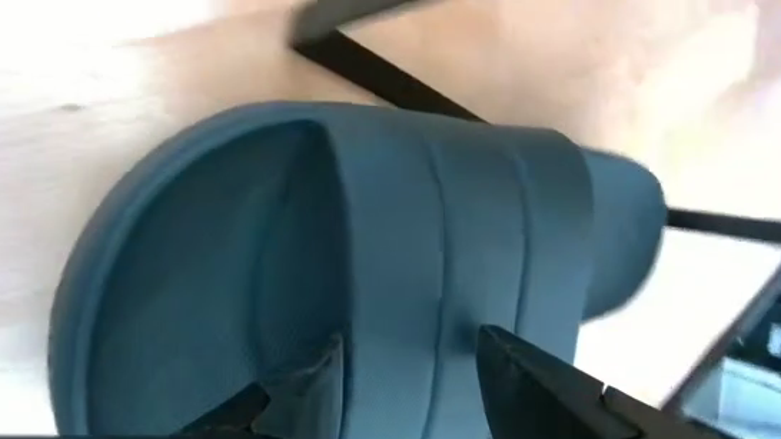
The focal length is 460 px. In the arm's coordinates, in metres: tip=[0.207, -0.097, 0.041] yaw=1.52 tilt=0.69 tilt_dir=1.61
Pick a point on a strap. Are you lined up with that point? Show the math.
Strap: pixel (438, 285)
Where the gripper would land if lowered straight down: (396, 341)
Gap right in the picture ≈ 0.013 m
Gap up in the picture ≈ 0.012 m
Picture right, in the arm's axes = (cos(yaw), sin(yaw)) = (cos(1.52), sin(1.52)) = (0.051, 0.999)
Picture up, in the arm's axes = (-sin(yaw), cos(yaw)) = (-0.999, 0.051)
Move = gap right × picture right + gap up × picture up = 0.013 × (0.051, 0.999) + 0.012 × (-0.999, 0.051) = (-0.011, 0.014) m
Goal = tip + move = (0.207, -0.097) + (-0.011, 0.014) = (0.196, -0.083) m
Length of the move = √((-0.011)² + 0.014²) = 0.018 m
Lined up (within 0.02 m)? 0.018 < 0.02, so yes
